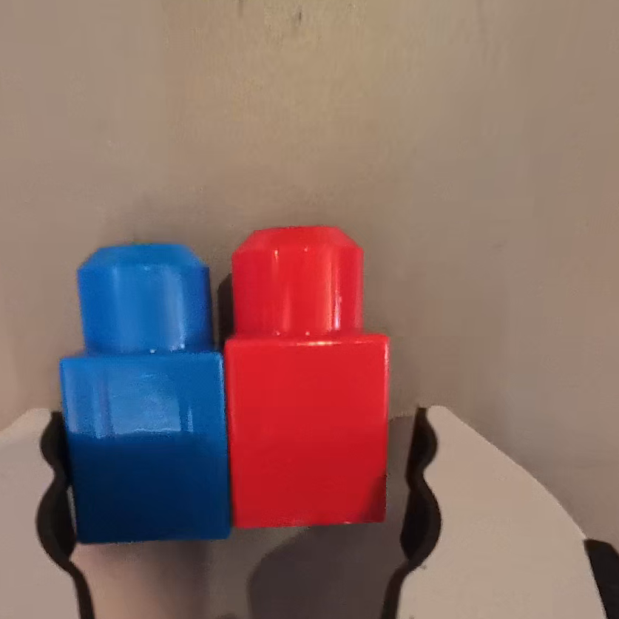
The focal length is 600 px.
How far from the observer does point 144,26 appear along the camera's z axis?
0.456 ft

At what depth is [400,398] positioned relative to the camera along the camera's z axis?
14.9 cm

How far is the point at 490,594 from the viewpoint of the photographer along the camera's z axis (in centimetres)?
7.5

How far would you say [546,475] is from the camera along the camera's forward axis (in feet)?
0.509

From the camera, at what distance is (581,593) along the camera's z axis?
0.076 metres

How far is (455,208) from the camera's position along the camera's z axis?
0.150 metres

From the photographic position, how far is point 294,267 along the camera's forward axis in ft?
0.379

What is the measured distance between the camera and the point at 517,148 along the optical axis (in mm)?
151
